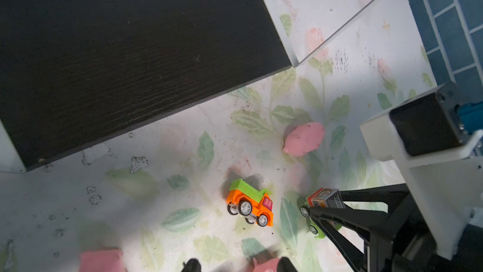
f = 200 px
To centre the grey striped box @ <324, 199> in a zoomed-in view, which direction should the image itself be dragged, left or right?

left

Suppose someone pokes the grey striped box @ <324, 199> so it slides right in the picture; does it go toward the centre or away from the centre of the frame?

away from the centre

